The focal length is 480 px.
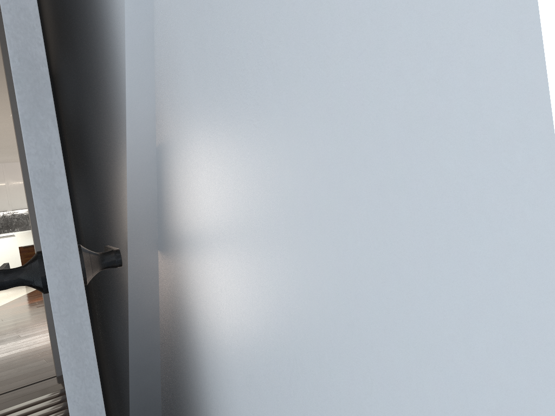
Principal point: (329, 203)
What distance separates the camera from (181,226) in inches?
27.5

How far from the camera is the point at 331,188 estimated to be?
32cm

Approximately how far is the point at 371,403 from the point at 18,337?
543 cm

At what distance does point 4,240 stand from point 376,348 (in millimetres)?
11689

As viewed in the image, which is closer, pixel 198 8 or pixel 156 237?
pixel 198 8

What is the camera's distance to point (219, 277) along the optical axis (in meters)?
0.57

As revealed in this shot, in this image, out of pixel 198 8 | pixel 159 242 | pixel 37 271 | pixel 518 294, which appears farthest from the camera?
pixel 159 242

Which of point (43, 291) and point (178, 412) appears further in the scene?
point (178, 412)

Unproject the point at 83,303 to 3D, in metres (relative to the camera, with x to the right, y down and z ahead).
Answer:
(-0.32, 0.13, 0.62)

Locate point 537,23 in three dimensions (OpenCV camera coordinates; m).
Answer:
(0.08, -0.07, 0.17)

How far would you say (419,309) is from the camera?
0.26 m

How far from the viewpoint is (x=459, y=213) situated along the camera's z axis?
22cm

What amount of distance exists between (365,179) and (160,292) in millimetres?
760

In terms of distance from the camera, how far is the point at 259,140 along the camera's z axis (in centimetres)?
41

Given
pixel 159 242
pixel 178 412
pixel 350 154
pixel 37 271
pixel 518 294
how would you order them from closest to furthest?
pixel 518 294
pixel 350 154
pixel 37 271
pixel 159 242
pixel 178 412

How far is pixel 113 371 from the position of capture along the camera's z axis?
121 centimetres

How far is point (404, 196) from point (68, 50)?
1.09m

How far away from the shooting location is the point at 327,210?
33cm

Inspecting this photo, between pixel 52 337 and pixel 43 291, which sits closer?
pixel 43 291

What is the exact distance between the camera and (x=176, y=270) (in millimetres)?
772

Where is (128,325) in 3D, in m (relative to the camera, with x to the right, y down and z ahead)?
(-0.40, 0.24, 0.95)

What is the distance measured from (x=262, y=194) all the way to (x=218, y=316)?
0.25 m

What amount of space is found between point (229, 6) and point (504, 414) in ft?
1.25
